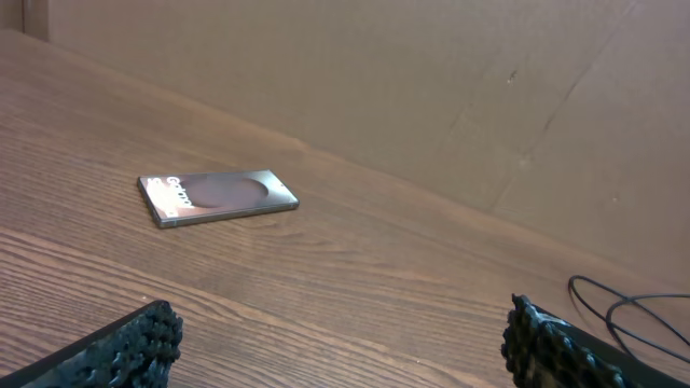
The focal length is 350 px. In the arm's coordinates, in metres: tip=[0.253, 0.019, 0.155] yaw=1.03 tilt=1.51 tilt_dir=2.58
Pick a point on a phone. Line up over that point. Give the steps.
Phone: pixel (190, 198)
Where the gripper would land: below the picture
Gap right in the picture: about -0.107 m
Gap up in the picture: about 0.246 m
Picture right, in the arm's axes = (cos(yaw), sin(yaw)) = (cos(1.03), sin(1.03)) = (0.515, 0.857)
Picture up, in the arm's axes = (-sin(yaw), cos(yaw)) = (-0.857, 0.515)
Move = gap right * picture right + gap up * picture up = -0.107 * (0.515, 0.857) + 0.246 * (-0.857, 0.515) = (-0.266, 0.035) m
Target = tip + move = (0.253, 0.019) + (-0.266, 0.035) = (-0.013, 0.054) m
Distance to move = sqrt((-0.266)^2 + 0.035^2) = 0.268 m
Lined up to begin with (within 0.02 m)? 0.268 >= 0.02, so no
